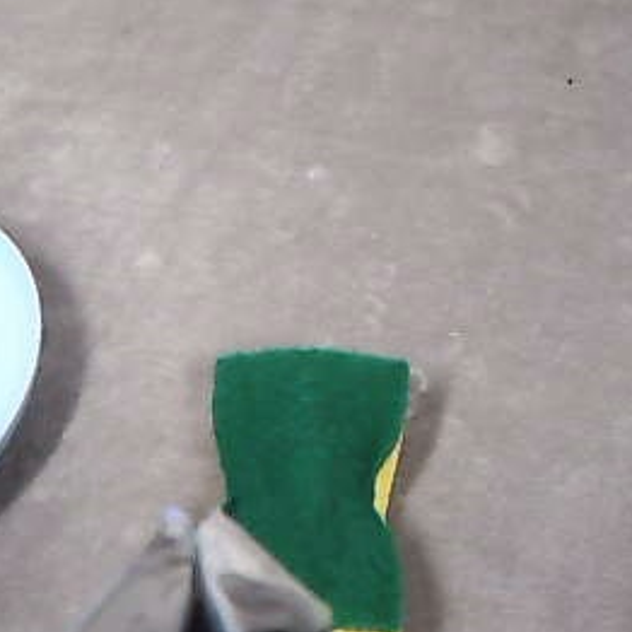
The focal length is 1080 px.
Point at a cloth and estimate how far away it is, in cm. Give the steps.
Location: (312, 464)
Edge pixels: (225, 506), (387, 509)
Size in pixels = √((387 - 225)² + (509 - 506)²) = 162 px
True size ≈ 5.2 cm
Distance = focal length · true size / size in pixels = 1080 · 5.2 / 162 = 34.7 cm
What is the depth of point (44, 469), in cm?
40.2
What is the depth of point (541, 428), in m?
0.378
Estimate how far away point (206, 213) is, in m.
0.476
